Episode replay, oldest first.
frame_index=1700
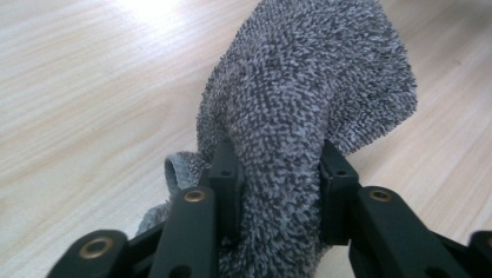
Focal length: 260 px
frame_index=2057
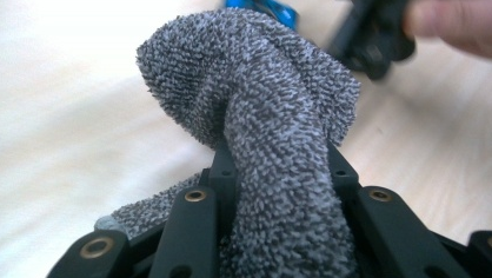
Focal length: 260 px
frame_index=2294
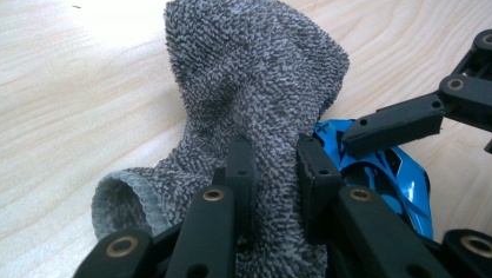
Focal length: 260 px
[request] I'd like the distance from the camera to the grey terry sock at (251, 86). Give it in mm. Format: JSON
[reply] {"answer_mm": 92}
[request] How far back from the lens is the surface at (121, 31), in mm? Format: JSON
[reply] {"answer_mm": 155}
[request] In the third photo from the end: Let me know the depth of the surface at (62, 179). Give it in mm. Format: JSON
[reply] {"answer_mm": 138}
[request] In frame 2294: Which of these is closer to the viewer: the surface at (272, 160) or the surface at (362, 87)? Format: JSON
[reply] {"answer": "surface at (272, 160)"}
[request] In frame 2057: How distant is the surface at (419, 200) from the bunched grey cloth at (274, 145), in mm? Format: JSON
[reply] {"answer_mm": 178}
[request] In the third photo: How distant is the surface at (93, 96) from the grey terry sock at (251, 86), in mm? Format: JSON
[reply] {"answer_mm": 91}
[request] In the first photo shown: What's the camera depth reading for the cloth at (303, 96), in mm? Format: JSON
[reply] {"answer_mm": 79}
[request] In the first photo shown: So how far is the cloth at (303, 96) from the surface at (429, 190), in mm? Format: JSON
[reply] {"answer_mm": 124}
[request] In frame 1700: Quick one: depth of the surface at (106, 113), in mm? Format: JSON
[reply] {"answer_mm": 158}
